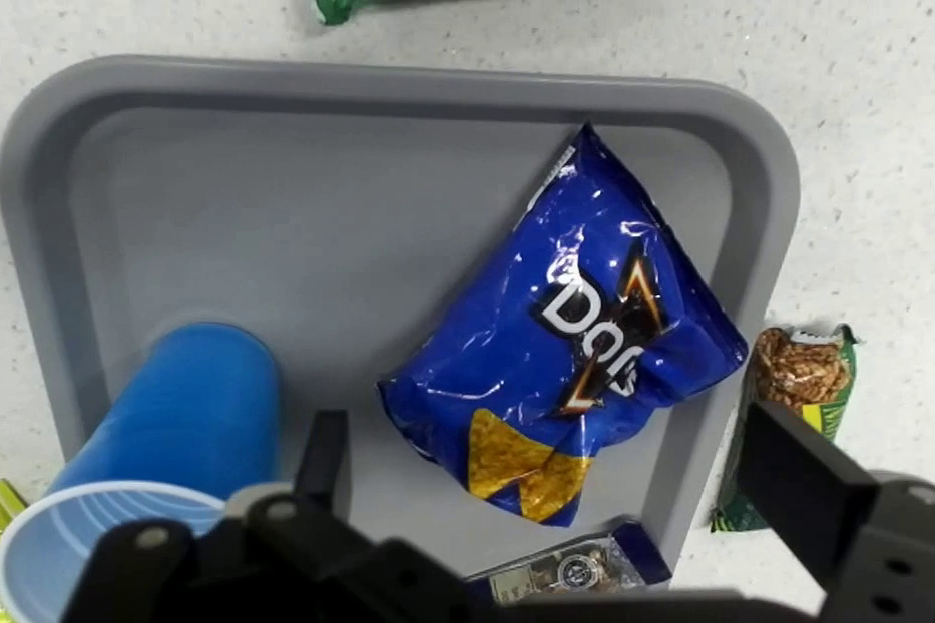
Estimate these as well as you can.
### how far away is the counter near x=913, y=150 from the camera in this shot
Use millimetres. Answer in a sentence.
The camera sees the counter at a depth of 293 millimeters.

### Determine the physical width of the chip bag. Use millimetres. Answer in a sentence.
To fit around the chip bag, the fingers should spread 130 millimeters.

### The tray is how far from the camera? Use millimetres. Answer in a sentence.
The distance from the camera to the tray is 296 millimeters.

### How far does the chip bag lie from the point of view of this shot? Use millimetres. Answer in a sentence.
The camera is separated from the chip bag by 276 millimeters.

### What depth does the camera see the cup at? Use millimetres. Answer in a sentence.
The distance between the lens and the cup is 252 millimeters.

